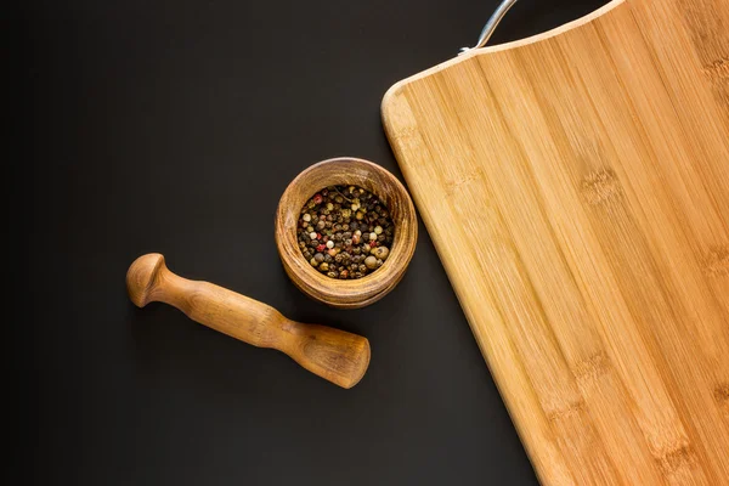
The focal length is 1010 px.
distance camera to the spot at (219, 82) (centimeters): 69.5
camera depth of the wooden mortar (centimeters): 65.6
distance between the wooden mortar at (369, 184) and the spot at (304, 222) (centimeters): 5.0
range to the spot at (434, 345) (centimeters): 69.8
Euclidean distance the spot at (219, 82) to the wooden pestle at (250, 321) (centimeters): 16.8
true distance the spot at (509, 201) to the spot at (434, 345) (centimeters): 11.3
the wooden pestle depth (from camera) (centimeters): 65.7
the spot at (304, 222) distance from viewpoint (centimeters): 66.4
